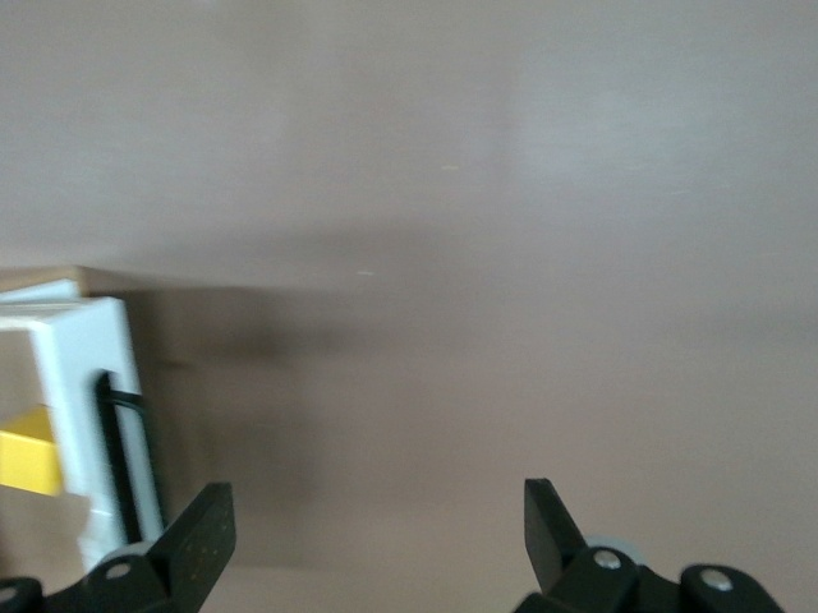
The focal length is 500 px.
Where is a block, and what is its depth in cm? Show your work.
Pixel: (27, 462)
Edges: (31, 410), (31, 492)
Span in pixels = 492 - 410 = 82 px
Actual span: about 6.9 cm
Distance from the camera = focal length * actual span / span in pixels = 500 * 6.9 / 82 = 42.1 cm
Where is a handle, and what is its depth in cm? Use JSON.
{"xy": [120, 455], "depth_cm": 42.5}
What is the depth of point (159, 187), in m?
0.51
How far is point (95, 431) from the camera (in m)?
0.41
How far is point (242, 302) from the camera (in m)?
0.54
